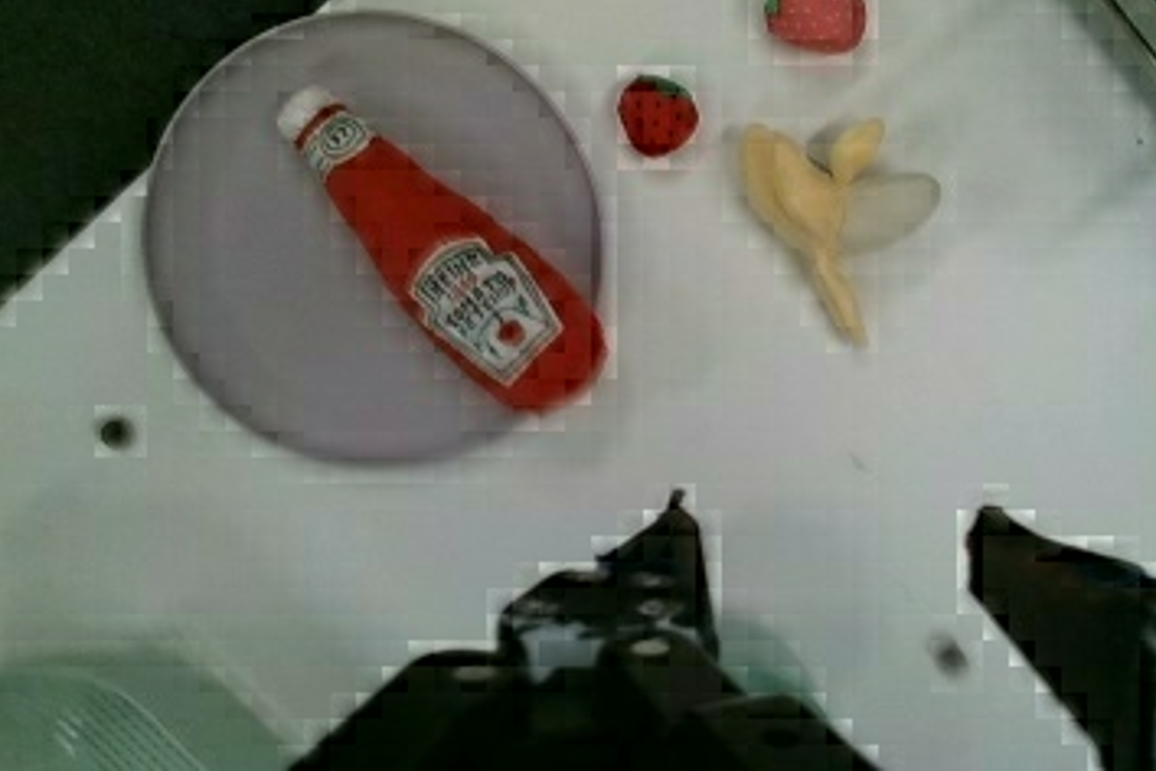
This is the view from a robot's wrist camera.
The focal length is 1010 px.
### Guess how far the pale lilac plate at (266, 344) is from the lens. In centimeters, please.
52.3

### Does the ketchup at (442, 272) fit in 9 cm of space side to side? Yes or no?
Yes

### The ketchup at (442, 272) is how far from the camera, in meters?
0.486

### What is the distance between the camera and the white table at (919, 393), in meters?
0.558

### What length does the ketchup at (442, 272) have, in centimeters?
20.4

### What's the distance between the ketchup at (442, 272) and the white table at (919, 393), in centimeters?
26.6

